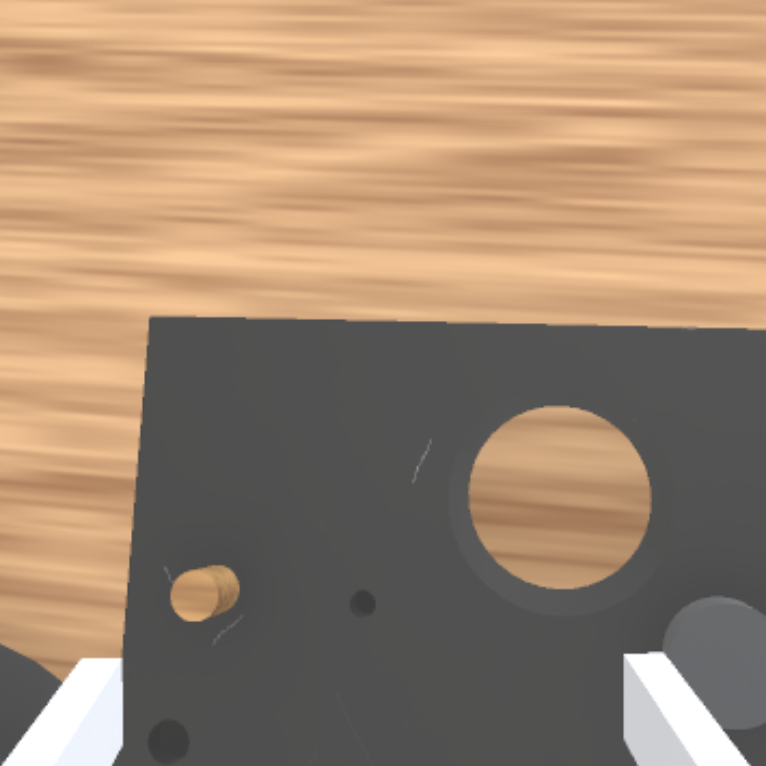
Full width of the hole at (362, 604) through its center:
6 millimeters
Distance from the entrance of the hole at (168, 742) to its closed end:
8 millimeters
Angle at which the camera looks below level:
80°
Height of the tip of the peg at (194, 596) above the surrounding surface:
16 millimeters
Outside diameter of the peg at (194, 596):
11 millimeters
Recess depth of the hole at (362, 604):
7 millimeters
